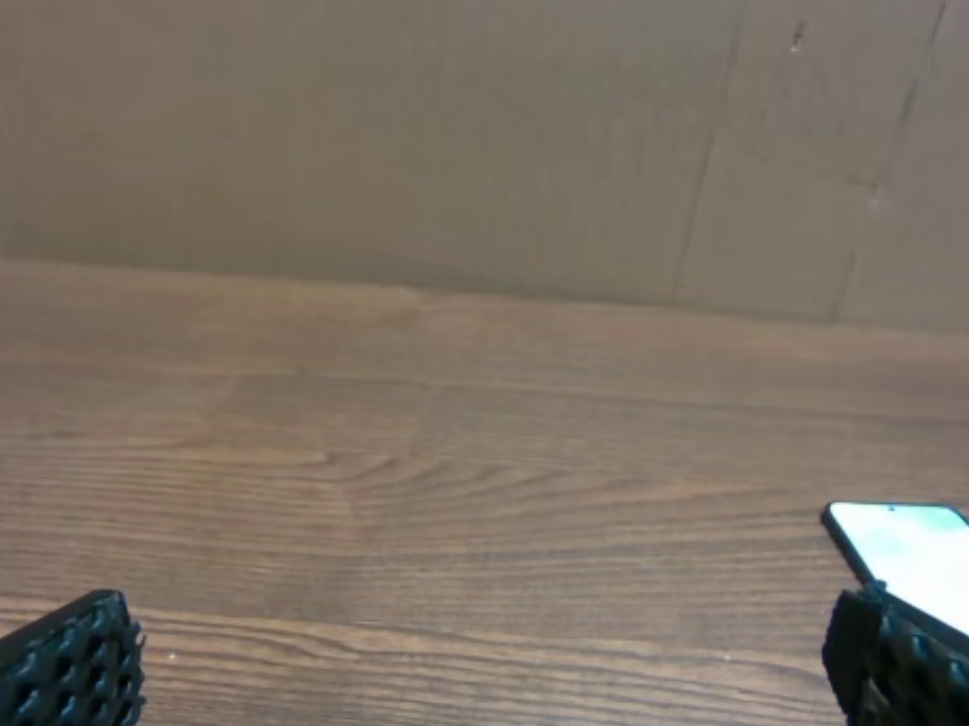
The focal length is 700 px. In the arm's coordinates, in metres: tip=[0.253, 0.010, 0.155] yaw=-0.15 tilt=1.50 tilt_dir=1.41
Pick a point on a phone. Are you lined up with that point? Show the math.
Phone: pixel (916, 550)
Where the gripper would land if lowered vertically: below the image
Offset right in the image ≈ 0.243 m
Offset up in the image ≈ 0.194 m
Image right, in the arm's axes = (cos(yaw), sin(yaw)) = (cos(-0.15), sin(-0.15)) = (0.989, -0.149)
Image up, in the arm's axes = (-sin(yaw), cos(yaw)) = (0.149, 0.989)
Move = offset right · image right + offset up · image up = 0.243 · (0.989, -0.149) + 0.194 · (0.149, 0.989) = (0.269, 0.156) m
New position = tip + move = (0.253, 0.010) + (0.269, 0.156) = (0.522, 0.166) m
Distance to move = √(0.269² + 0.156²) = 0.311 m
Lined up (within 0.02 m)? 0.311 ≥ 0.02, so no
